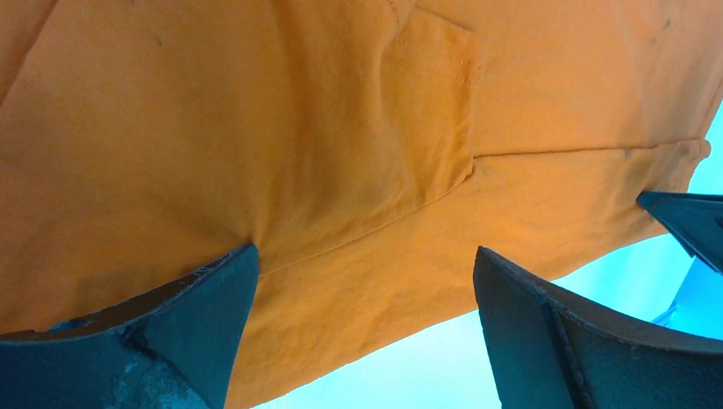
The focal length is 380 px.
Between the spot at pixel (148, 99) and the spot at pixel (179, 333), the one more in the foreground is the spot at pixel (179, 333).
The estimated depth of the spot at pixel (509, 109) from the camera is 20.5 centimetres.
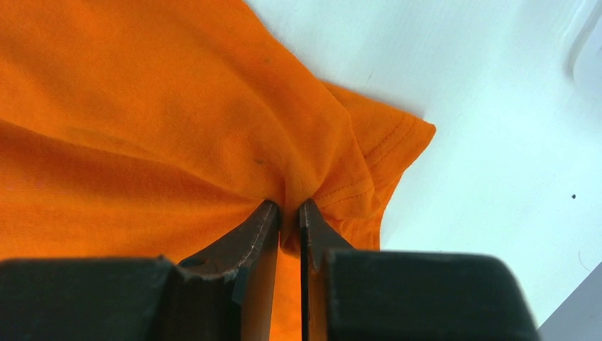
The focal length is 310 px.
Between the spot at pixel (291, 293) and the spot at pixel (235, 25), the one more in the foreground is the spot at pixel (235, 25).
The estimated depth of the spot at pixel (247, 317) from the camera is 7.3 centimetres.
